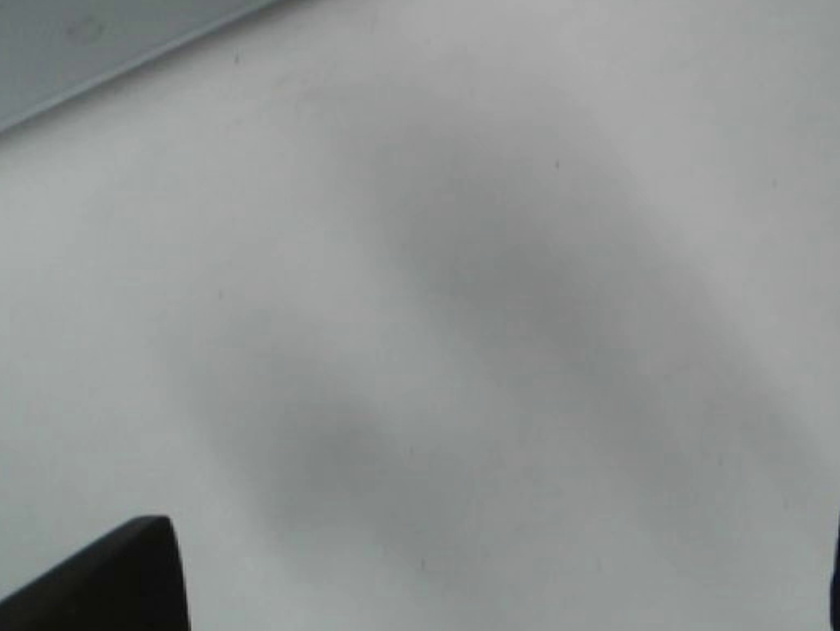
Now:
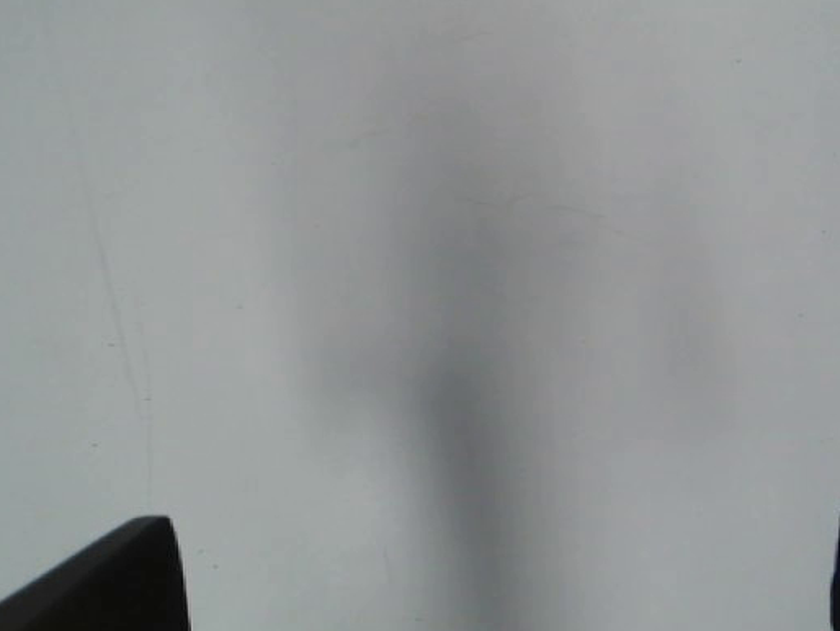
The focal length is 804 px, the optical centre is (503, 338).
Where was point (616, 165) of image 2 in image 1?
[154, 482]
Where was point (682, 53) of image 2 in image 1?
[185, 316]
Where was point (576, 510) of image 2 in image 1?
out of view
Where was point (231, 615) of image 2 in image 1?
out of view
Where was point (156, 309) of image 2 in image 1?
out of view
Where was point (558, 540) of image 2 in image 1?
out of view
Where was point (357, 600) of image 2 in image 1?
out of view
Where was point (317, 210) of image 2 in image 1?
out of view
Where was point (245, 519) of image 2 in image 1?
out of view
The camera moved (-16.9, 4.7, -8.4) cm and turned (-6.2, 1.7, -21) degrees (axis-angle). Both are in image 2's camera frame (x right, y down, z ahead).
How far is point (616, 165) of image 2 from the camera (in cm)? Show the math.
Match in image 1: (154, 482)
Lens distortion: small
With the camera's turn undone = (154, 482) rotated by (6.2, -1.7, 21) degrees = (114, 257)
Parallax in x = 114 - 616 = -502 px
Pixels from centre = 114 - 503 = -389 px
Depth = (focal length · move right - pixels from centre · move ahead) / parallax = (804 · (-16.9) - (-389) · (-8.4)) / (-502) = (-13587.6 - 3267.6) / (-502) = -16855.2 / (-502) = 33.6 cm
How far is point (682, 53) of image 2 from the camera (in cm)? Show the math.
Match in image 1: (185, 316)
Lens distortion: small
With the camera's turn undone = (185, 316) rotated by (6.2, -1.7, 21) degrees = (198, 109)
Parallax in x = 198 - 682 = -484 px
Pixels from centre = 198 - 503 = -305 px
Depth = (focal length · move right - pixels from centre · move ahead) / parallax = (804 · (-16.9) - (-305) · (-8.4)) / (-484) = (-13587.6 - 2562) / (-484) = -16149.6 / (-484) = 33.4 cm
